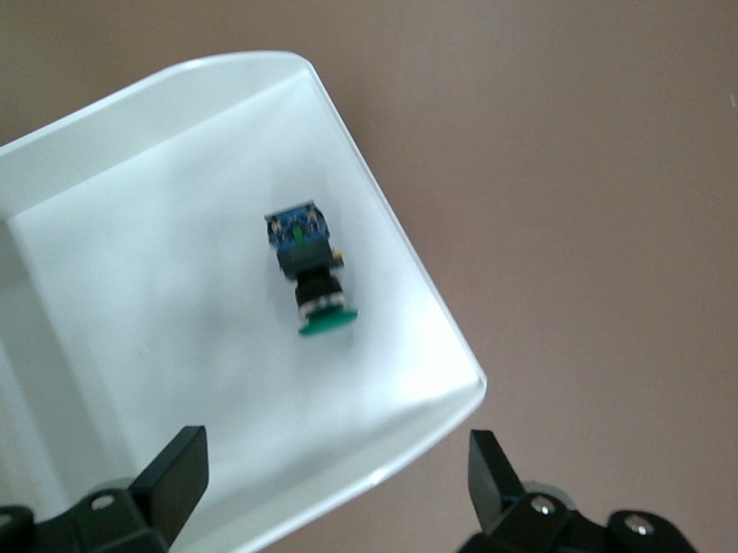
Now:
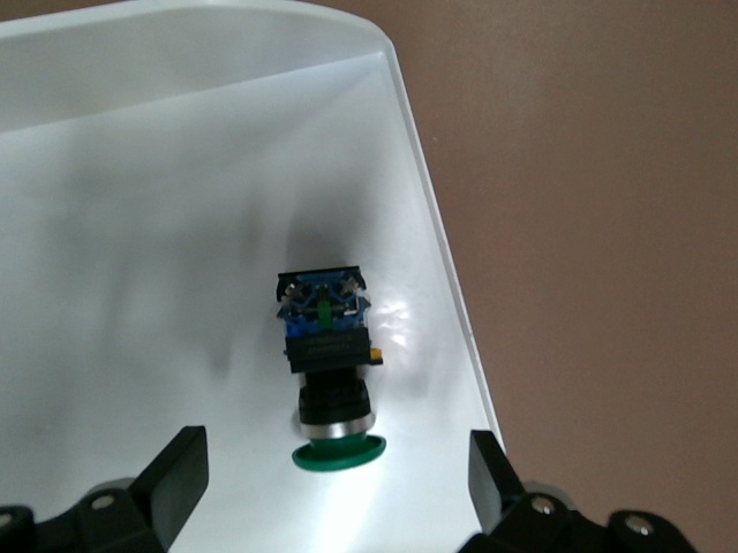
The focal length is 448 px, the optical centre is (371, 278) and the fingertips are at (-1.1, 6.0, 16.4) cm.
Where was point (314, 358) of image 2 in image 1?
[296, 262]
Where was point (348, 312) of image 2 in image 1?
[313, 230]
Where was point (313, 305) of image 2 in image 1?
[290, 231]
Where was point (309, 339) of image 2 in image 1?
[290, 251]
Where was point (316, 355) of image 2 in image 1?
[297, 260]
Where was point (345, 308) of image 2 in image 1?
[310, 228]
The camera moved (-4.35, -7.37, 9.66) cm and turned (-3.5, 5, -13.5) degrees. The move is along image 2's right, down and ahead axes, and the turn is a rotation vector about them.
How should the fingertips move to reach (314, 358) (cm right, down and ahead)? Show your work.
In image 1: (296, 262)
Lens distortion: small
Without the rotation = (296, 262) rotated by (3.5, -5, 13.5) degrees = (264, 212)
Disparity in y = 212 − 358 = -146 px
Pixels from centre = 212 − 278 = -66 px
Depth = (focal length × move down − pixels from centre × move ahead) / disparity = (448 × (-7.37) − (-66) × 9.66) / (-146) = (-3301.76 − (-637.56)) / (-146) = -2664.2 / (-146) = 18.2 cm
Right of the camera = (x − centre x) × depth / focal length = (314 − 371) × 18.2 / 448 = -2.3 cm
Down from the camera = (y − centre y) × depth / focal length = (358 − 278) × 18.2 / 448 = 3.2 cm
Offset = (right, down, depth) − fingertips = (-2.3, 3.2, 18.2) − (-1.1, 6.0, 16.4) = (-1.2, -2.8, 1.8) cm
Would closing now pinch that exact spot? no
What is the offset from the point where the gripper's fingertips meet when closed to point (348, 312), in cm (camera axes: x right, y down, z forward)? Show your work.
In image 1: (313, 230)
Lens distortion: small
Without the rotation = (313, 230) rotated by (3.5, -5, 13.5) degrees = (289, 184)
Disparity in y = 184 − 312 = -128 px
Pixels from centre = 184 − 278 = -94 px
Depth = (focal length × move down − pixels from centre × move ahead) / disparity = (448 × (-7.37) − (-94) × 9.66) / (-128) = (-3301.76 − (-908.04)) / (-128) = -2393.72 / (-128) = 18.7 cm
Right of the camera = (x − centre x) × depth / focal length = (348 − 371) × 18.7 / 448 = -1.0 cm
Down from the camera = (y − centre y) × depth / focal length = (312 − 278) × 18.7 / 448 = 1.4 cm
Offset = (right, down, depth) − fingertips = (-1.0, 1.4, 18.7) − (-1.1, 6.0, 16.4) = (0.1, -4.6, 2.3) cm
Would closing now pinch that exact spot? no
